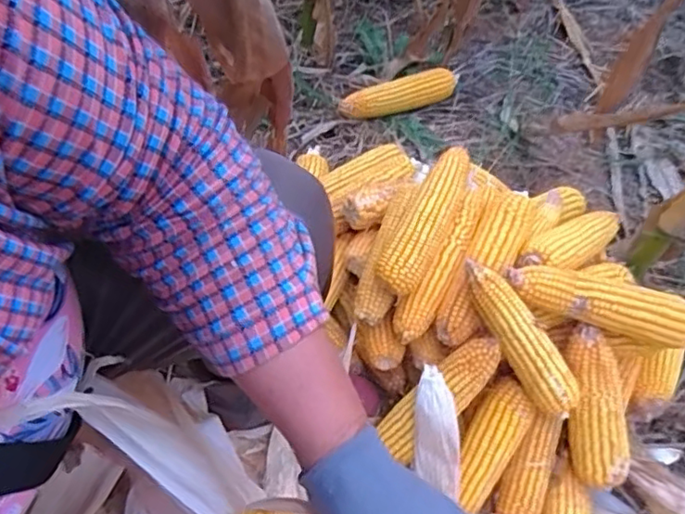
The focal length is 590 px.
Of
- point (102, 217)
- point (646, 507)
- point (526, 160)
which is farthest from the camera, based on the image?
point (526, 160)

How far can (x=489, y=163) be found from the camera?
101.9 centimetres

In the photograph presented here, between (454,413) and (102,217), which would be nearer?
(102,217)

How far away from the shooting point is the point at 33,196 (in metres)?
0.285

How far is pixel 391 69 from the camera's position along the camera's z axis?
1.118 m

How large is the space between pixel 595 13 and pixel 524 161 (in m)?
0.515

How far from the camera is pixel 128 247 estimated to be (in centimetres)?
34.6

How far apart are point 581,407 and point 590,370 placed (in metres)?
0.048

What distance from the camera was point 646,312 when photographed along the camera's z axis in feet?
2.200

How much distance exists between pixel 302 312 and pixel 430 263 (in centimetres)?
38.7

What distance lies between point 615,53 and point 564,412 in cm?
85.5

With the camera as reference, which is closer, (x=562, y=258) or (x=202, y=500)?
(x=202, y=500)

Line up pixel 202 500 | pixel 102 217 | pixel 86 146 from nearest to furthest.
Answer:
pixel 86 146 → pixel 102 217 → pixel 202 500

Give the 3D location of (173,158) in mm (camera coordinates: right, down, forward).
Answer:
(-92, -54, 324)

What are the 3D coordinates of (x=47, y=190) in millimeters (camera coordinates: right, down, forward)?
(-142, -32, 286)

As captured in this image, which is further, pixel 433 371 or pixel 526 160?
pixel 526 160

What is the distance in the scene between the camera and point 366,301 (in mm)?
738

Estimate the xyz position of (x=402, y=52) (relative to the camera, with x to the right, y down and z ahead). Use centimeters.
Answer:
(11.6, -39.3, 114.3)

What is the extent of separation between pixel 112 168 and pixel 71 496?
43.6 cm

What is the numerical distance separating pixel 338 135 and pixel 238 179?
70.8 cm

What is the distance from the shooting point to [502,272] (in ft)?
2.226

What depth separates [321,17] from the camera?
104.7 centimetres

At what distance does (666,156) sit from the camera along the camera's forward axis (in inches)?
40.90
